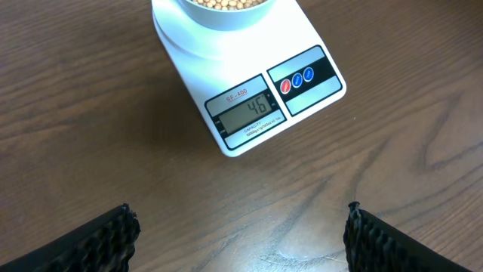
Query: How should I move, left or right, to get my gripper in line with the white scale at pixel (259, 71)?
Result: Hmm, right.
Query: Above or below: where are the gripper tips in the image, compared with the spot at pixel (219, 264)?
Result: The gripper tips appear above the spot at pixel (219, 264) in the image.
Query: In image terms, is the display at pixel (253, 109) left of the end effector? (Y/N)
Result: N
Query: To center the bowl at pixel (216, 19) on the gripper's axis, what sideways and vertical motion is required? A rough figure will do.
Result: That's 22 millimeters to the left and 70 millimeters up.
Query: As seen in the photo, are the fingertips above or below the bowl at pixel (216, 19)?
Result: In the photo, the fingertips are below the bowl at pixel (216, 19).
